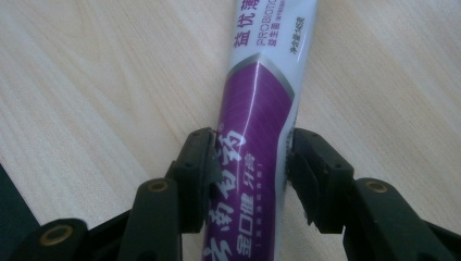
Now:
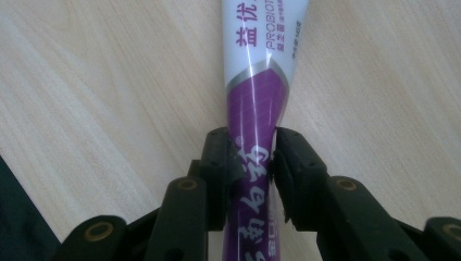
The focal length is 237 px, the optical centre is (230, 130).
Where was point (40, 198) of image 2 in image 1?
[43, 211]
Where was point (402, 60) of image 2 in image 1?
[405, 53]
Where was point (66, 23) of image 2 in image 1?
[80, 30]
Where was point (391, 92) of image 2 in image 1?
[399, 83]
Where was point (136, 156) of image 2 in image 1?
[150, 159]
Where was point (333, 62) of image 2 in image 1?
[340, 57]
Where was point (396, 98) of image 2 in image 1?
[404, 88]
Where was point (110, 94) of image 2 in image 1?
[123, 96]
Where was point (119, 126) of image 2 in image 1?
[131, 129]
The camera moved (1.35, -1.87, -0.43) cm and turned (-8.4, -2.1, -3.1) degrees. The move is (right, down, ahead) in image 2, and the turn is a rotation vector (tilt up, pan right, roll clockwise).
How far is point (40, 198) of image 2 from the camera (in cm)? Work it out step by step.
Same point in image 1: (43, 211)
Lens distortion: small
With the camera's turn undone = (43, 211) rotated by (8.4, 2.1, 3.1) degrees = (60, 163)
Shift in y = 163 − 198 = -35 px
Pixels from centre = 163 − 130 = 33 px
Depth = (focal length × move down − pixels from centre × move ahead) ÷ shift = (237 × (-1.87) − 33 × (-0.43)) ÷ (-35) = (-443.19 − (-14.19)) ÷ (-35) = -429 ÷ (-35) = 12.3 cm
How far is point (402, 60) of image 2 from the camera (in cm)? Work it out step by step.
Same point in image 1: (405, 53)
Lens distortion: small
With the camera's turn undone = (405, 53) rotated by (8.4, 2.1, 3.1) degrees = (435, 20)
Shift in y = 20 − 60 = -40 px
Pixels from centre = 20 − 130 = -110 px
Depth = (focal length × move down − pixels from centre × move ahead) ÷ shift = (237 × (-1.87) − (-110) × (-0.43)) ÷ (-40) = (-443.19 − 47.3) ÷ (-40) = -490.49 ÷ (-40) = 12.3 cm
